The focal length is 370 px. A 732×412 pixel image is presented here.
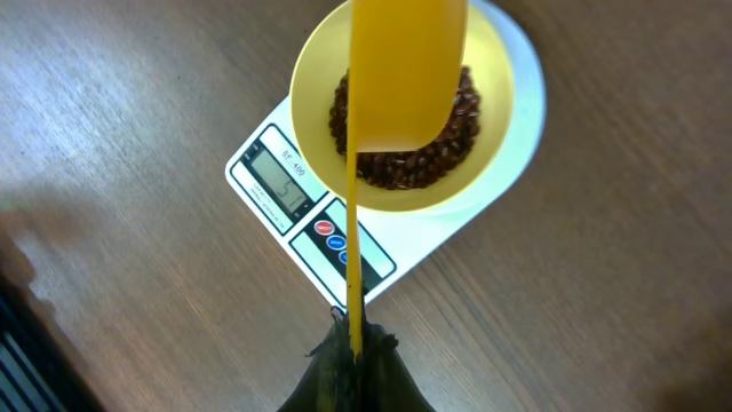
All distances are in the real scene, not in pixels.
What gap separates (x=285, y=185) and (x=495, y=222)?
158 millimetres

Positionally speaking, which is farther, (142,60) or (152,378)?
(152,378)

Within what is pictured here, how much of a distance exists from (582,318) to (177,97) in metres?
0.361

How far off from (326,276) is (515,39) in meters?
0.205

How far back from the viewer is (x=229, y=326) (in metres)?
0.318

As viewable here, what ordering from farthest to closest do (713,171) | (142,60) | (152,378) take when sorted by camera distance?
1. (152,378)
2. (142,60)
3. (713,171)

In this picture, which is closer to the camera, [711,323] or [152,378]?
[711,323]

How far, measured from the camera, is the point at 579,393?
26.8cm

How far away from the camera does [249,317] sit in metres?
0.314

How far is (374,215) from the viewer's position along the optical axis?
0.265 metres

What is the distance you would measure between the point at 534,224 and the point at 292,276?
7.50 inches

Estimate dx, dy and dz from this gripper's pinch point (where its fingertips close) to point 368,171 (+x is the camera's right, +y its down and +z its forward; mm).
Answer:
(4, -57, 144)

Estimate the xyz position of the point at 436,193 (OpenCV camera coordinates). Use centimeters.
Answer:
(4.1, -0.7, 20.9)

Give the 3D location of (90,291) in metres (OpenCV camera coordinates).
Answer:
(-0.253, 0.080, 0.342)

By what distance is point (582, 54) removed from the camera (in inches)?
9.99

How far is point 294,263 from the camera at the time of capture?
30.3 cm

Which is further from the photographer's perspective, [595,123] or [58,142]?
[58,142]

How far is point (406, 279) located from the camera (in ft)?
0.940

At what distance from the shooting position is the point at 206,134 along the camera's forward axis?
1.015 ft

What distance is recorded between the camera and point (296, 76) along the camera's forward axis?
0.674 ft

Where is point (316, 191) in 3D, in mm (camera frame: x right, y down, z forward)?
(-34, -10, 273)

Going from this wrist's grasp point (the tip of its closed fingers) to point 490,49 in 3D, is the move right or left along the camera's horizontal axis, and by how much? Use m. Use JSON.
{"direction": "right", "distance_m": 0.066}

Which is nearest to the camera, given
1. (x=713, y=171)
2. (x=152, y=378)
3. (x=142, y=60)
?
(x=713, y=171)

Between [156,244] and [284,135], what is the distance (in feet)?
0.523

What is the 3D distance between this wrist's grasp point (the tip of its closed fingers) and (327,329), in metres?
0.218

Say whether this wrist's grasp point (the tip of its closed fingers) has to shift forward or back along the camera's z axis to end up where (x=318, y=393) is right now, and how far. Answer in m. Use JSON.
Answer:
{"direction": "back", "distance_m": 0.035}

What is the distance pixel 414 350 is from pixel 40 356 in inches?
13.88
